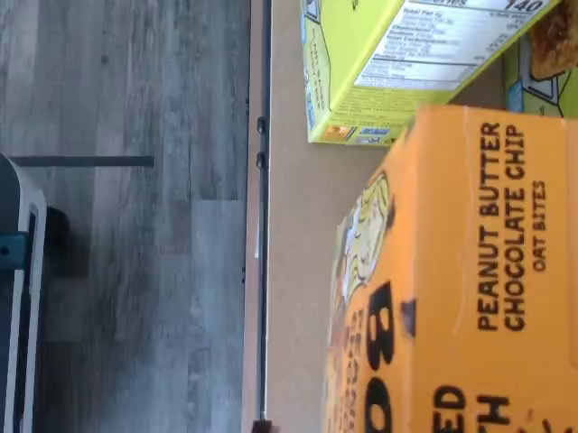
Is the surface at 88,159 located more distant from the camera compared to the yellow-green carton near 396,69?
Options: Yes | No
Yes
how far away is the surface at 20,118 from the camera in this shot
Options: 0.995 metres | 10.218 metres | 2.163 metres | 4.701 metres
0.995 metres
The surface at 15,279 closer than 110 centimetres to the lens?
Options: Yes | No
Yes
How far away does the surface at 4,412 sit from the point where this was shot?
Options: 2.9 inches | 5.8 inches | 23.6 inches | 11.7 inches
23.6 inches
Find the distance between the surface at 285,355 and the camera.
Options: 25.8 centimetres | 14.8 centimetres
25.8 centimetres
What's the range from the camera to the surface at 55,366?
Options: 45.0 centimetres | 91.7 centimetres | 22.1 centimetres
91.7 centimetres
